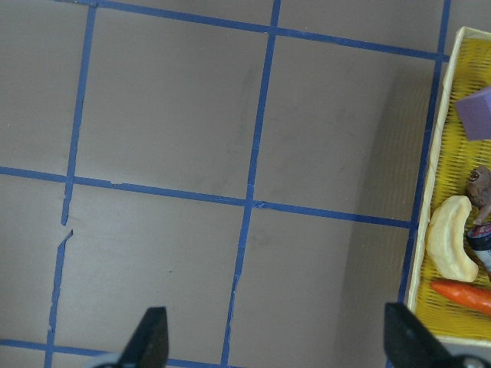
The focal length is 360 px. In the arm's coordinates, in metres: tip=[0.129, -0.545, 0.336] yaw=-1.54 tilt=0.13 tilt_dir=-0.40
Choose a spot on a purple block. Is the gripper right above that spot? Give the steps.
Purple block: pixel (474, 106)
Spot straight below the gripper: (245, 230)
Error right in the picture ≈ 0.292 m
Error up in the picture ≈ 0.155 m
Picture right, in the arm's axes = (cos(yaw), sin(yaw)) = (cos(-1.54), sin(-1.54)) = (0.031, -1.000)
Picture up, in the arm's axes = (-sin(yaw), cos(yaw)) = (1.000, 0.031)
Move = error right × picture right + error up × picture up = 0.292 × (0.031, -1.000) + 0.155 × (1.000, 0.031) = (0.164, -0.287) m
New position = tip + move = (0.129, -0.545) + (0.164, -0.287) = (0.293, -0.832) m
Distance to move = √(0.164² + (-0.287)²) = 0.331 m
Lined up (within 0.02 m)? 0.331 ≥ 0.02, so no
